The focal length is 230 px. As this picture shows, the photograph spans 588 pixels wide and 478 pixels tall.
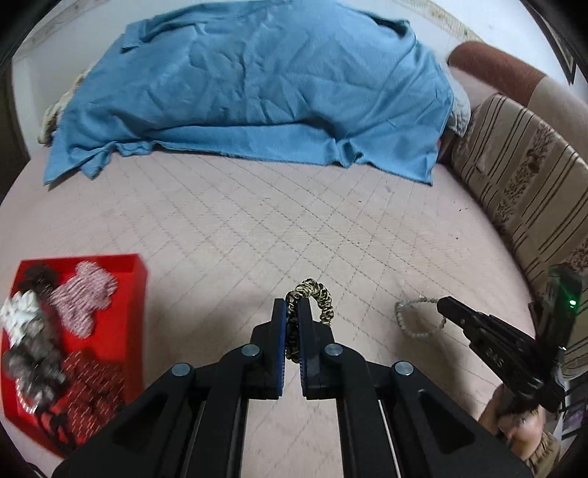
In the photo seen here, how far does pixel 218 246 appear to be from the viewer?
26.2 cm

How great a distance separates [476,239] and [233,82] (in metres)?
0.573

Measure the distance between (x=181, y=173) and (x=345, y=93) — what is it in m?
0.341

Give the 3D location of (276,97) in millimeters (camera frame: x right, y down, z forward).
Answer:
(-31, -278, 355)

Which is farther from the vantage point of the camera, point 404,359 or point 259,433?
point 404,359

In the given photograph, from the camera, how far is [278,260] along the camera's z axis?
0.265 meters

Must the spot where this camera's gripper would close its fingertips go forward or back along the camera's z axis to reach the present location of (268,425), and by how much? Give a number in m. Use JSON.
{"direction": "forward", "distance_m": 0.022}

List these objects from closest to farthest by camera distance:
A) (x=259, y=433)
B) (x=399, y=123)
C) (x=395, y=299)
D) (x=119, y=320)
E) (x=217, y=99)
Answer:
(x=259, y=433)
(x=119, y=320)
(x=395, y=299)
(x=217, y=99)
(x=399, y=123)

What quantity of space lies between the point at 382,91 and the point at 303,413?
548 mm

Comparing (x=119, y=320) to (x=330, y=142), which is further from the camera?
(x=330, y=142)

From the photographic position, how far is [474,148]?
440 millimetres

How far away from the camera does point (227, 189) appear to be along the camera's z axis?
32.4 cm

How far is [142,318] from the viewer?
0.186 meters

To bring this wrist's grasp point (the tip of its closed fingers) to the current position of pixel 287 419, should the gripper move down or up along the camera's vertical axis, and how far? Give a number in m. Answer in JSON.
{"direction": "down", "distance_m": 0.120}

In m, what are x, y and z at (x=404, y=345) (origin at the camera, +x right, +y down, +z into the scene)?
(0.129, 0.115, 0.220)

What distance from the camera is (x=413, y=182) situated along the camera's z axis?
0.434m

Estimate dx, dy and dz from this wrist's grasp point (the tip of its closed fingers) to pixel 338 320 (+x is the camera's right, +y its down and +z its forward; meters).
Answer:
(0.049, 0.045, 0.100)

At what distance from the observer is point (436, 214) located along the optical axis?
38.0 cm

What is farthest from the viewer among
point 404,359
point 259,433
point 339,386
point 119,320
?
point 404,359

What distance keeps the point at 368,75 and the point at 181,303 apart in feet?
1.619

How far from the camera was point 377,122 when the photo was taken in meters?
0.438

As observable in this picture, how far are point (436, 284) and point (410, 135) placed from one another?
363mm

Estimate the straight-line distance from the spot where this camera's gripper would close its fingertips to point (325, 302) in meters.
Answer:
0.020

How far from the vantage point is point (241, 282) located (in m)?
0.239

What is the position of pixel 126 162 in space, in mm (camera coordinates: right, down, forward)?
(-331, -167, 337)

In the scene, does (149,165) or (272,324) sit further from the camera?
(149,165)

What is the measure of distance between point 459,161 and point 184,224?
717mm
